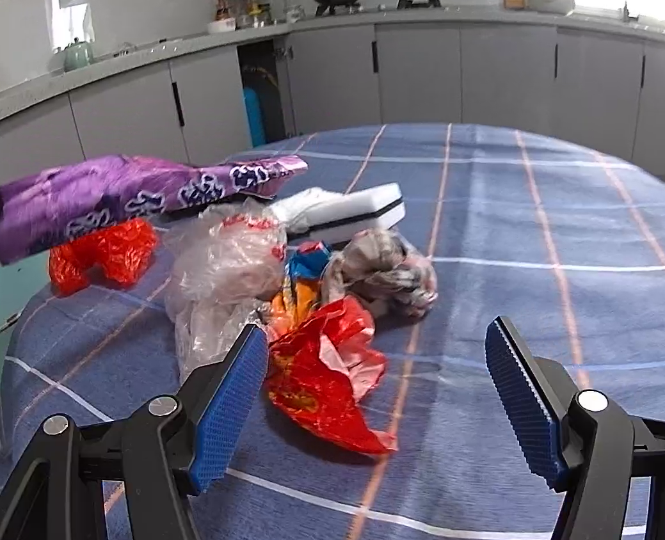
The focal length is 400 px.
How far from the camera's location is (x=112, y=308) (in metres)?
0.25

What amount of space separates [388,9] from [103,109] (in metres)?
1.35

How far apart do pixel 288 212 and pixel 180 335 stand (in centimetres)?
14.3

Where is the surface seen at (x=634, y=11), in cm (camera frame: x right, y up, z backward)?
(160.4, 135.2, -130.5)

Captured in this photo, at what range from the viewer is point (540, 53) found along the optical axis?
1312 millimetres

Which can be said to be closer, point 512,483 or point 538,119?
point 512,483

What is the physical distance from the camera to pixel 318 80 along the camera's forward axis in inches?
68.38

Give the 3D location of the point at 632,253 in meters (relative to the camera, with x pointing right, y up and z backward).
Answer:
(0.216, 0.006, -0.228)

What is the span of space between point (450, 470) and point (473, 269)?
145 millimetres

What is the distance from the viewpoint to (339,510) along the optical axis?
129 millimetres

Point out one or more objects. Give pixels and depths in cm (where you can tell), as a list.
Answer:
- grey rag [388, 274]: 20.4 cm
- clear plastic bag [224, 274]
- white box [356, 210]: 25.5 cm
- blue checked tablecloth [570, 254]: 24.3 cm
- crumpled red bag [106, 251]: 26.4 cm
- red printed bag [324, 382]: 14.8 cm

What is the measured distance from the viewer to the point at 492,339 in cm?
10.7

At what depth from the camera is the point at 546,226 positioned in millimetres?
276

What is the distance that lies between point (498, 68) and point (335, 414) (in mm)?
1720

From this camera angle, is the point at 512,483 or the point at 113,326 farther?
the point at 113,326

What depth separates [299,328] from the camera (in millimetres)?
162

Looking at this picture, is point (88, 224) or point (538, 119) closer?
point (88, 224)

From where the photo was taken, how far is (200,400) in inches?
3.26
